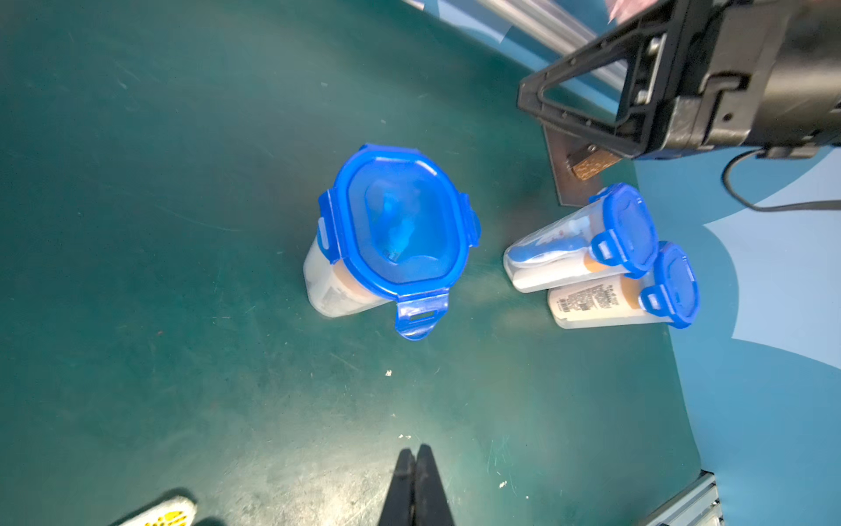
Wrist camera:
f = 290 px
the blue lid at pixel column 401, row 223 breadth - 82 mm.
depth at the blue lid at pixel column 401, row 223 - 159 mm.
